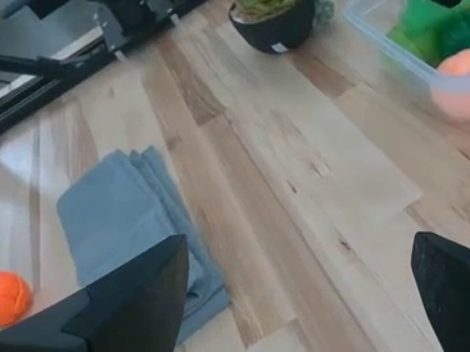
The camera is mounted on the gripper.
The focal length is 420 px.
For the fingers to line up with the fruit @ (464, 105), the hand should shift 145 millimeters to the right.
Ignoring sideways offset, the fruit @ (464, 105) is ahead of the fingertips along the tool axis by 223 millimeters.
